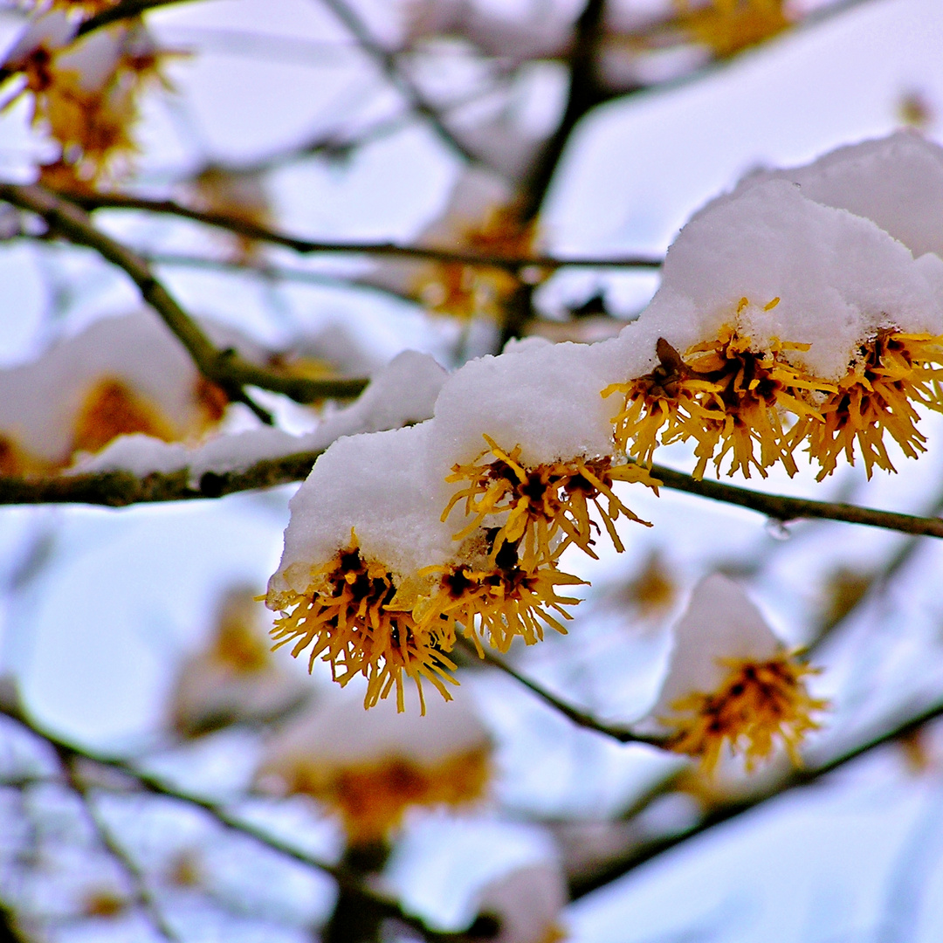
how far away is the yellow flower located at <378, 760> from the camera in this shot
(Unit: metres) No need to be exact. 0.22
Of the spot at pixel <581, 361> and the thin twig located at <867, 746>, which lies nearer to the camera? spot at pixel <581, 361>
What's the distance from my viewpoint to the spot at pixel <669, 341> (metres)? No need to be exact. 0.10
